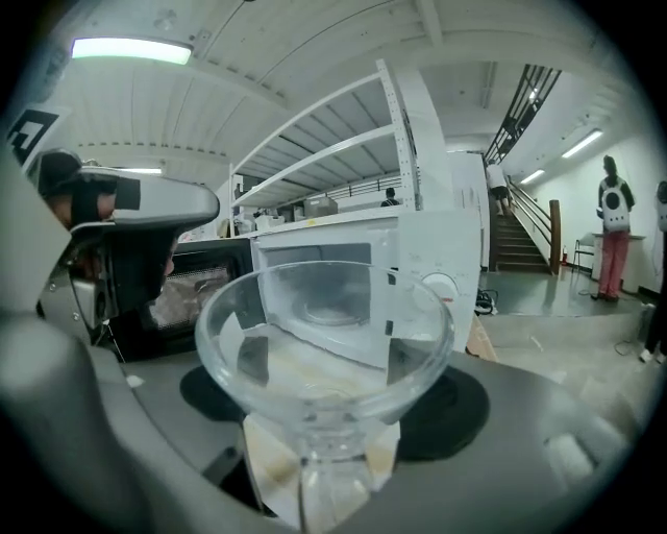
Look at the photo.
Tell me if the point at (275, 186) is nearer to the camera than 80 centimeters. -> No.
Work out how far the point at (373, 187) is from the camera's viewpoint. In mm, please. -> 5378 millimeters.
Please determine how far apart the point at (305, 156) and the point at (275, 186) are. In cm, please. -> 58.9 centimeters.
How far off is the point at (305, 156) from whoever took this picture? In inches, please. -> 59.9 inches.
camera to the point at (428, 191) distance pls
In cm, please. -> 88.2 centimeters.
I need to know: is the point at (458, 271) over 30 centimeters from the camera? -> No.
